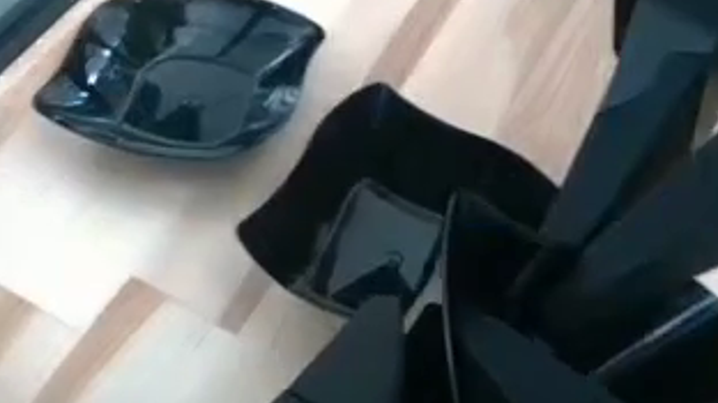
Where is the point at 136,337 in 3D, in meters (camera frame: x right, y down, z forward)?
(-0.075, 0.046, 0.253)

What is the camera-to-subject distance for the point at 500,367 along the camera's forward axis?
0.270ft

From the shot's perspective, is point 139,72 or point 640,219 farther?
point 139,72

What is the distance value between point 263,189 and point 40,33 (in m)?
0.125

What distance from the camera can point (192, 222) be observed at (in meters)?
0.278

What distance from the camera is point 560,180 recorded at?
307mm

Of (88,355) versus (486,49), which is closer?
(88,355)

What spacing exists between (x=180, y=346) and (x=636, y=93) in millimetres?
179

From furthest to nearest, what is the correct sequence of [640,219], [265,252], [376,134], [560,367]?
[376,134], [265,252], [640,219], [560,367]

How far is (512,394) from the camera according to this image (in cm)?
7.6

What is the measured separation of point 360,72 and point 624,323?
8.70 inches

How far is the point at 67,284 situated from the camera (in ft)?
0.852

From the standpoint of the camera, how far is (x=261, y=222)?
0.798 ft

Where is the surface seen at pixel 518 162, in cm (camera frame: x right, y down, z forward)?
(5.8, -1.4, 27.2)

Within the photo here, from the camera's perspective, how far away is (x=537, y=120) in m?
0.322

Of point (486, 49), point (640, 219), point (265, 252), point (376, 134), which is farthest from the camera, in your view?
point (486, 49)

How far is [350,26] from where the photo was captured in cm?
34.1

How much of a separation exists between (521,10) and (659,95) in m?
0.246

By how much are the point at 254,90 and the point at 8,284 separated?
11.4 cm

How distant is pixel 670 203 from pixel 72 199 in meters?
0.221

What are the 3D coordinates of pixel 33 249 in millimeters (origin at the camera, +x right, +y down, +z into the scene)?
(-116, 17, 265)

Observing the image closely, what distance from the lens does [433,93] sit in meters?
0.324

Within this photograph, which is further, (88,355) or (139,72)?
(139,72)
